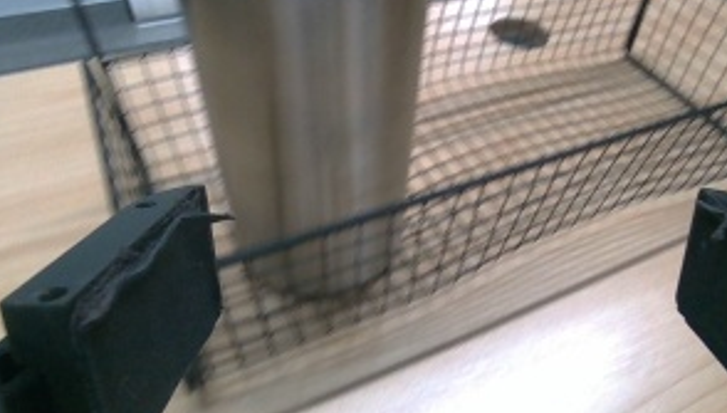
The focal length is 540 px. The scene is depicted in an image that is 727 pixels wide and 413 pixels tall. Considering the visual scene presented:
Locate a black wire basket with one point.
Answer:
[634, 134]

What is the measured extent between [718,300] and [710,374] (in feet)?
0.65

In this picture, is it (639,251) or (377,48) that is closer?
(377,48)

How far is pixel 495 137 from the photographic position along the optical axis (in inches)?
13.55

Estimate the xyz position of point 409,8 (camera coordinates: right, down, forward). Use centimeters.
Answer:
(1.5, -6.5, 17.8)

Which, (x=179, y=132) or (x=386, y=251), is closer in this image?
(x=386, y=251)

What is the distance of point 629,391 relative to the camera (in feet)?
0.75

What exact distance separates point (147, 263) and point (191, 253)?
0.46 inches

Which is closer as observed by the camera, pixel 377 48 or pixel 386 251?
pixel 377 48

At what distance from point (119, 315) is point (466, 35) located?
0.41 meters

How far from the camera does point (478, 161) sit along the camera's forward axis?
1.077 ft

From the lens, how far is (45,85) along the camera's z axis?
38.7cm

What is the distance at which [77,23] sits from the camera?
64.60 inches

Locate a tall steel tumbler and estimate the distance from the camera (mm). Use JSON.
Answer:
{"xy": [305, 82], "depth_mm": 177}

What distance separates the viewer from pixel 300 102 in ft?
0.60

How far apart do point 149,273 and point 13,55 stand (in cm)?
176.7

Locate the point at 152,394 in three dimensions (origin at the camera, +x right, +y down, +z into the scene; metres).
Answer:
(-0.028, 0.025, 0.074)

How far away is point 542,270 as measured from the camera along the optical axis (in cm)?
27.3

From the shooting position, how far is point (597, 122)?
355 mm
